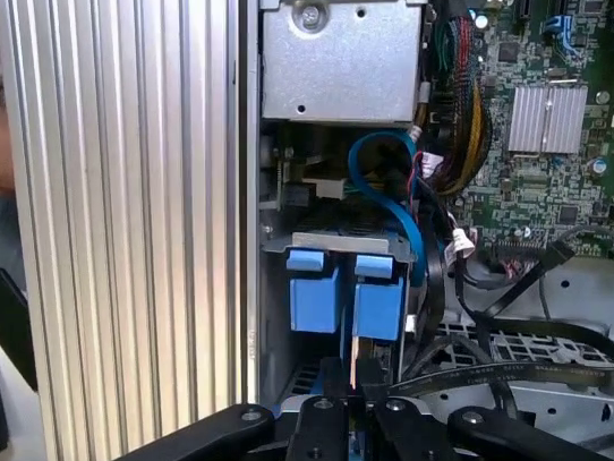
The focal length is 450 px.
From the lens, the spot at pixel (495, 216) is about 314 millimetres away.
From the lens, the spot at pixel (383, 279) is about 205 millimetres away.
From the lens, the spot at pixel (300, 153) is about 229 millimetres away.
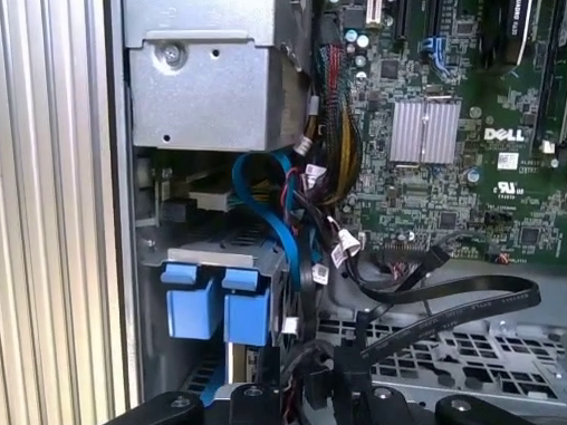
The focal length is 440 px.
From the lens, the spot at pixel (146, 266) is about 231 millimetres away.
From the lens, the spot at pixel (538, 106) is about 303 millimetres away.
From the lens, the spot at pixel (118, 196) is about 202 millimetres away.
